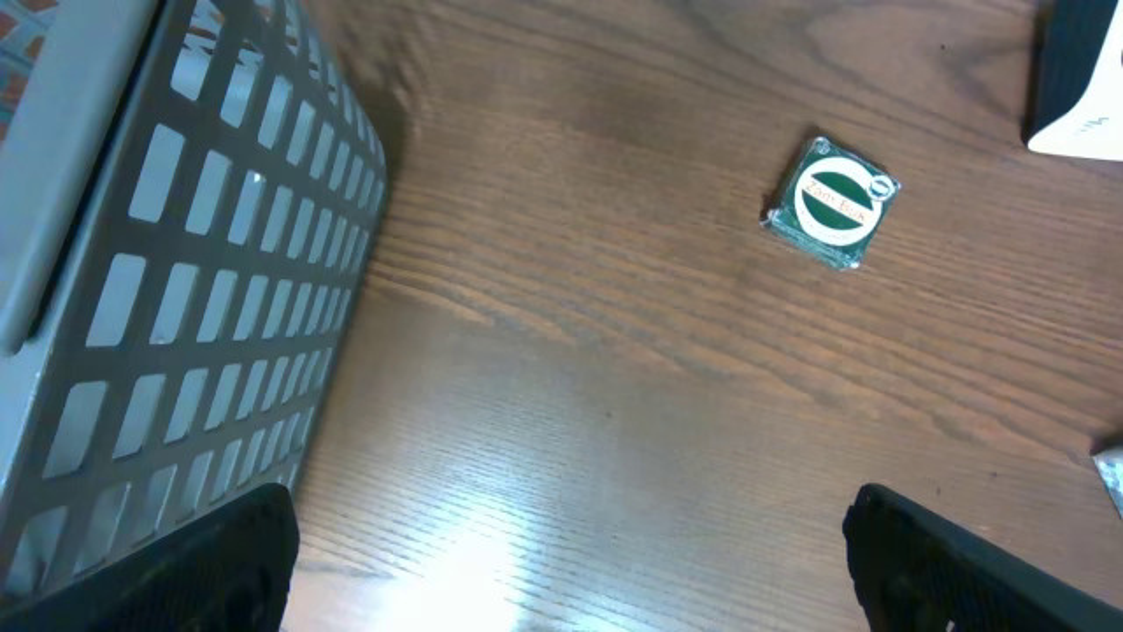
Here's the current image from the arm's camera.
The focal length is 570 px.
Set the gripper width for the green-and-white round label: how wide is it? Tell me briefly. For the green-and-white round label, the width is 5.6 centimeters.
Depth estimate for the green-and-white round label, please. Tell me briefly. The green-and-white round label sits 35.7 centimeters from the camera.
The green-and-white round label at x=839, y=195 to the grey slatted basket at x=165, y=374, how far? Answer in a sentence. In the real scene, the green-and-white round label at x=839, y=195 and the grey slatted basket at x=165, y=374 are separated by 36.2 centimeters, point to point.
